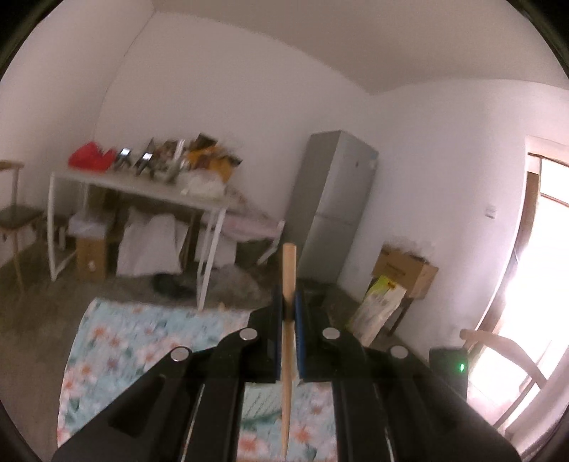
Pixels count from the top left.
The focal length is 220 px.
Operator: Is the distance from the camera to point <322, 238> smaller than the distance from the camera to point <167, 345>?
Robot: no
Operator: Who's farther from the camera here, point <240, 257> or point <296, 169>?
Robot: point <296, 169>
Operator: Compute the depth of point <304, 374> in camera coordinates.
Robot: roughly 0.07 meters
Operator: How far away from the viewer does point <361, 295> sit?
Robot: roughly 2.11 meters
